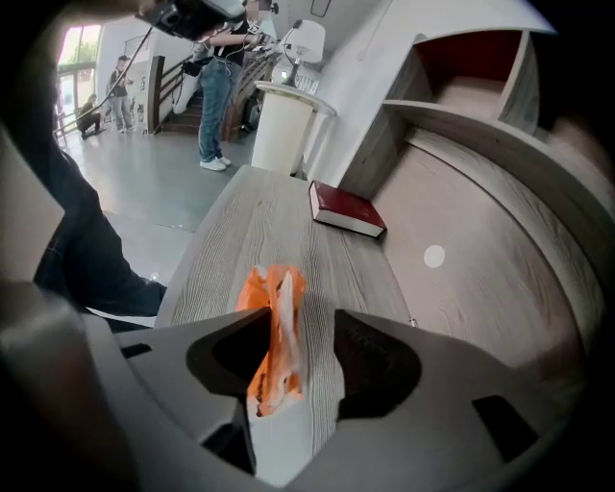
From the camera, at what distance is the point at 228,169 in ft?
4.03

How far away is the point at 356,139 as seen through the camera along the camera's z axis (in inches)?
25.63

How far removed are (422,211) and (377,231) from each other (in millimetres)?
137

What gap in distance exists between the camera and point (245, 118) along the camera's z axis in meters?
2.20

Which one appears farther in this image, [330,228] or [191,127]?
[191,127]

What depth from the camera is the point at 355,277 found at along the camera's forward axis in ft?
0.96

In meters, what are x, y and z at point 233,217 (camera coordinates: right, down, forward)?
(-0.147, -0.048, 0.280)

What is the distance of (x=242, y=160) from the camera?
4.741ft

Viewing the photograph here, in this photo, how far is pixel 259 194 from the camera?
0.36 meters

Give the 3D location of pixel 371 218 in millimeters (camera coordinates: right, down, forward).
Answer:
(195, -66, 402)

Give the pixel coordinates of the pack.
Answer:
(274, 328)

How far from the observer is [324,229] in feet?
1.19

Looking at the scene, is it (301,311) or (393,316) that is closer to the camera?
(301,311)

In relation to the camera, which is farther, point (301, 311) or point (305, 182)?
point (305, 182)

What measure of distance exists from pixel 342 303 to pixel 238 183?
0.39 m

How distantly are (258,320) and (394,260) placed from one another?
388mm

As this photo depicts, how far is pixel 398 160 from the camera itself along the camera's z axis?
0.38m

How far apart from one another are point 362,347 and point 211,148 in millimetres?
1543
